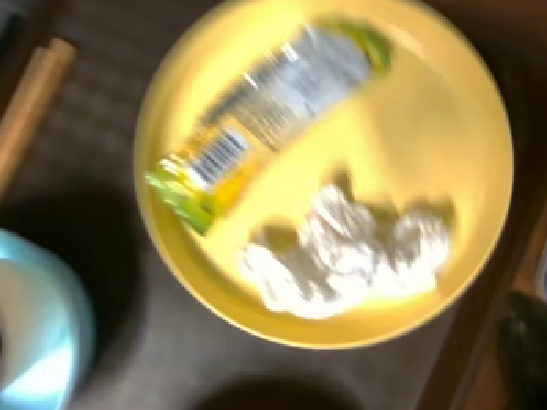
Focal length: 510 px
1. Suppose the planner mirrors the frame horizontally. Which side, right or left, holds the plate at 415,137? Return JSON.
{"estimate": "left"}
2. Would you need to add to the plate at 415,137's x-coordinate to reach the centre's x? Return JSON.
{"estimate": "no"}
